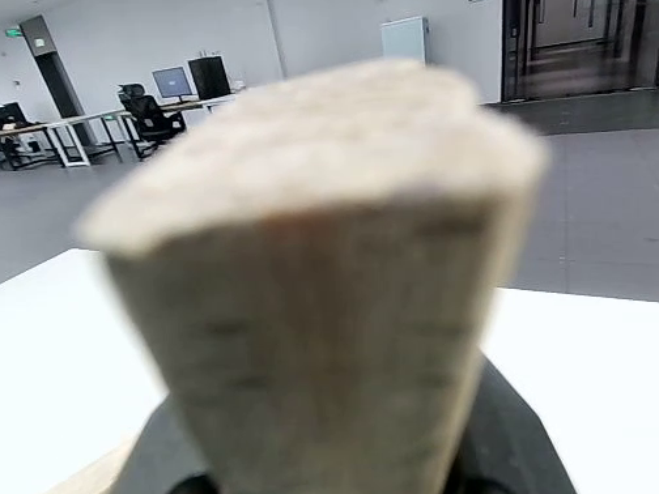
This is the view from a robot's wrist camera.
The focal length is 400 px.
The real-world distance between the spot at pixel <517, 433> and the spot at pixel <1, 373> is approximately 547 mm.
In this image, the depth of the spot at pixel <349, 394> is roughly 46 mm.
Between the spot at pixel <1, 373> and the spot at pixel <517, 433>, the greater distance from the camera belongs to the spot at pixel <1, 373>.
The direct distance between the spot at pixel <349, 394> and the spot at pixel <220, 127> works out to 40 mm.
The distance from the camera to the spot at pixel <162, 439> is 61 mm.
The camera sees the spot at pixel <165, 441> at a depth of 61 mm.
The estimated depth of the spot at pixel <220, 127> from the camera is 58 mm.
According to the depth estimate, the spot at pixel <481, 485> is 53 mm from the camera.
